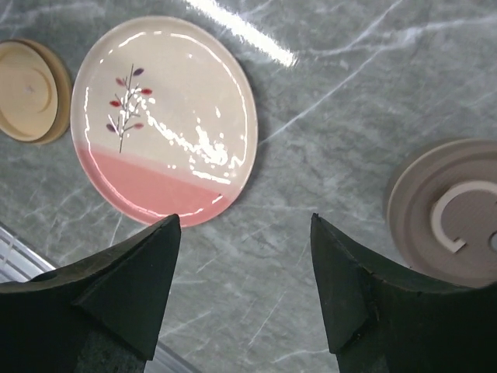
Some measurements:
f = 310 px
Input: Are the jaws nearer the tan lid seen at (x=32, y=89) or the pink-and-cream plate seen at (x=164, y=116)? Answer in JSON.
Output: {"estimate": "pink-and-cream plate"}
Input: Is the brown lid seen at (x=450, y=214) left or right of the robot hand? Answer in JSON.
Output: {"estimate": "right"}
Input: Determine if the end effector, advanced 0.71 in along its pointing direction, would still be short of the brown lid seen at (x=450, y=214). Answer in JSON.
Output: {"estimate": true}
